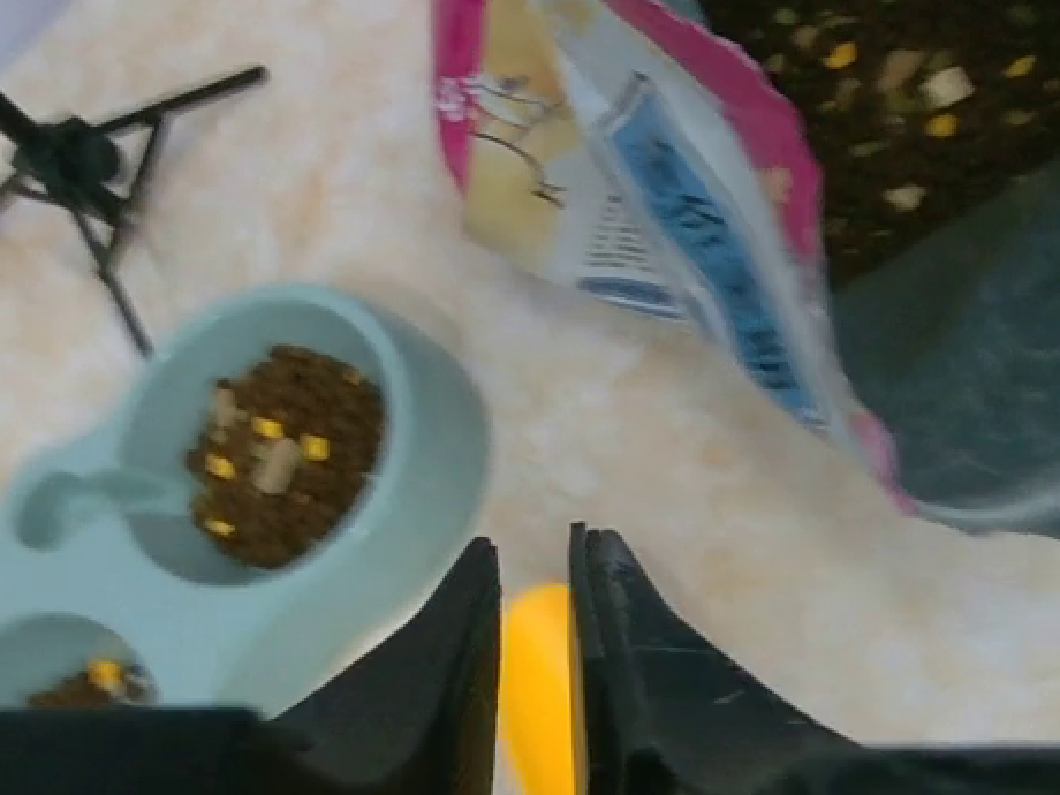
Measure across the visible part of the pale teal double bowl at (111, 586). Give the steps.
True size ≈ 21.8 cm
Edges: (55, 684), (434, 343)
Size in the image = sqrt((434 - 55)^2 + (684 - 343)^2) = 510 px
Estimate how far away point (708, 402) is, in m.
0.403
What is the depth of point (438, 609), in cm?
11.5
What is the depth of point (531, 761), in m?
0.330
